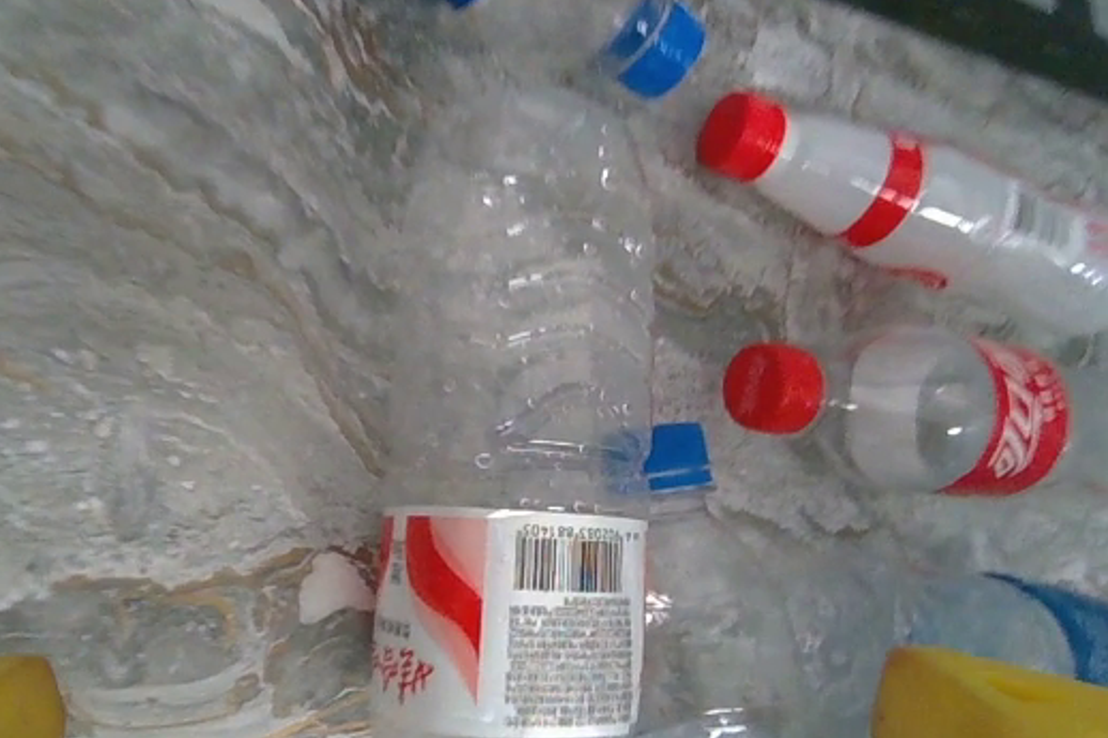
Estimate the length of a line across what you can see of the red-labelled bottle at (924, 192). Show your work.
Actual size ≈ 4.9 cm
Edges: (894, 273), (942, 147)
Size in the image = √((942 - 894)² + (273 - 147)²) = 135 px
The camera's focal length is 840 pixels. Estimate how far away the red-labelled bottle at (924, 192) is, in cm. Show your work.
Depth = focal length × actual size / size in the image = 840 × 4.9 / 135 = 30.5 cm
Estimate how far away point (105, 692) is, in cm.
19.4
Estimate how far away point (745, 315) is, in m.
0.318
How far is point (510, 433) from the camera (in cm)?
19.0
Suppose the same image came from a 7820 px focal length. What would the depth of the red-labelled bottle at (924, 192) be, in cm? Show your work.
Depth = focal length × actual size / size in the image = 7820 × 4.9 / 135 = 283.8 cm
